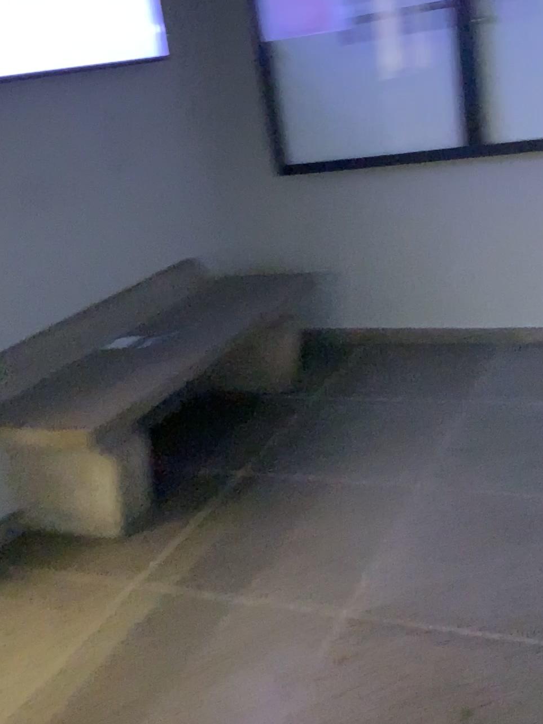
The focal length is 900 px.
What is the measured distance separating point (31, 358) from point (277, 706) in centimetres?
159

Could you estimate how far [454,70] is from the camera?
12.3ft

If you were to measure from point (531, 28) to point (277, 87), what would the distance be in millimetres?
1186

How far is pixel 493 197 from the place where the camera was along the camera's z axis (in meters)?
3.93

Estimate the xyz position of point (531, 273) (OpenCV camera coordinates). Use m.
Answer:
(1.16, -0.39, 3.96)

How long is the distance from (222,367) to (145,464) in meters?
0.82

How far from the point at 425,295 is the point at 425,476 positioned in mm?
1364

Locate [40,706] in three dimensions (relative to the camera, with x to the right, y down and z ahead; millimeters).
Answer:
(-564, 838, 2283)

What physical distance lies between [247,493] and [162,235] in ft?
4.56

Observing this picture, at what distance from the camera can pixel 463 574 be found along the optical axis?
2.49m

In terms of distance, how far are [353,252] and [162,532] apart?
1.85m

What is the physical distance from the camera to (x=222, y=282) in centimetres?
418

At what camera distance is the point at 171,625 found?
251 centimetres

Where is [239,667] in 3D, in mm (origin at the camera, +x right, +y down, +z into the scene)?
(-79, 755, 2287)

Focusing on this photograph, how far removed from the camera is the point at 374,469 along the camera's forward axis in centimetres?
318

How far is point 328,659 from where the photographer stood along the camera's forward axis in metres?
2.26

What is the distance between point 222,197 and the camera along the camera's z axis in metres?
4.34

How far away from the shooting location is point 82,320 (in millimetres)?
3484
